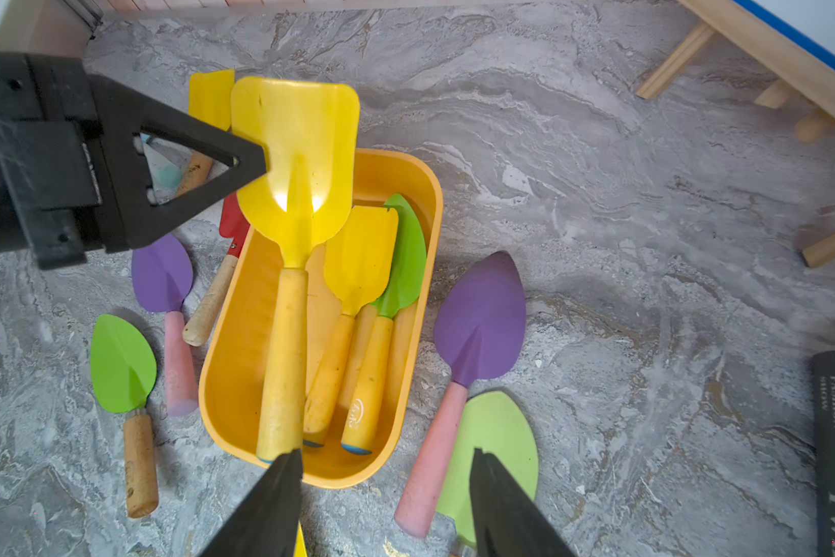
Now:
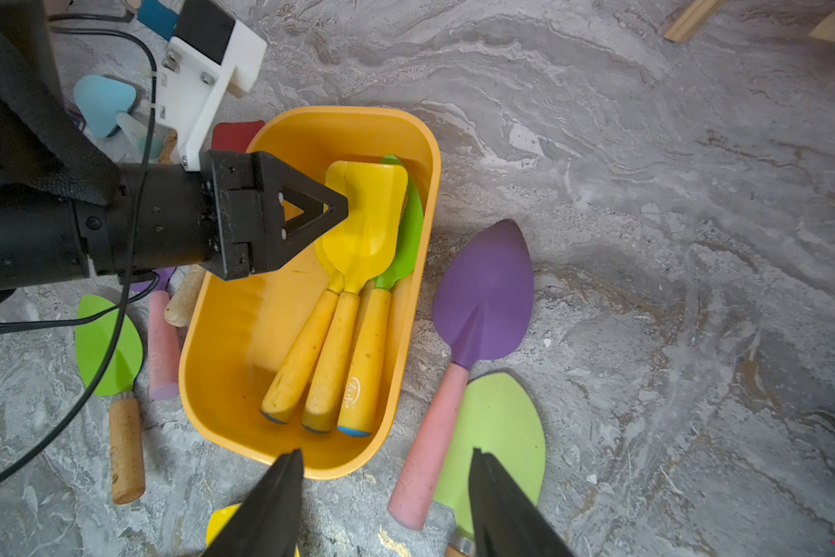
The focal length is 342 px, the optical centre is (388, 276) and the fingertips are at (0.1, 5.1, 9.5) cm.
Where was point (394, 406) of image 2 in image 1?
[400, 422]
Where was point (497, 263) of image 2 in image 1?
[493, 290]
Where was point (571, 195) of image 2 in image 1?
[558, 230]
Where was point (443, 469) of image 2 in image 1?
[445, 481]
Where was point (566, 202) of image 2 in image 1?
[553, 236]
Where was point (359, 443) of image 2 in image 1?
[364, 457]
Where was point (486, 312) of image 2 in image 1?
[482, 334]
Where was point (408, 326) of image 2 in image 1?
[413, 350]
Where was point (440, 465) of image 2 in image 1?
[442, 477]
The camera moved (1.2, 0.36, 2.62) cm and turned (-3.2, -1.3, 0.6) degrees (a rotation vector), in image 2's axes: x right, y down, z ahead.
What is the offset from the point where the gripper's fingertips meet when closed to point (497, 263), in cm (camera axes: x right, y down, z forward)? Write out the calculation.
In image 1: (493, 290)
Lens distortion: small
Corrected for the turn = (493, 290) rotated by (3.2, 1.3, -0.6) degrees = (502, 270)
Parallax in y = 270 - 263 = 7 px, too small to triangulate
Depth by eye: about 26.6 cm
Right of the camera = (x - centre x) * depth / focal length = (497 - 388) * 26.6 / 342 = 8.5 cm
Down from the camera = (y - centre y) * depth / focal length = (263 - 276) * 26.6 / 342 = -1.0 cm
Offset = (right, down, depth) - fingertips = (8.5, -1.0, 26.6) - (0.1, 5.1, 9.5) = (8.4, -6.1, 17.1) cm
If I closed now, would that point be between the fingertips? no
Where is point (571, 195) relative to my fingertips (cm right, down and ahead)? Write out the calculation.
In image 1: (558, 230)
Lens distortion: small, but non-square pixels can throw off triangulation
Depth by eye: about 28.0 cm
Right of the camera: about 15.1 cm
Down from the camera: about -6.3 cm
Offset = (right, down, depth) - fingertips = (15.1, -6.3, 28.0) - (0.1, 5.1, 9.5) = (15.0, -11.4, 18.5) cm
If I closed now, would that point be between the fingertips? no
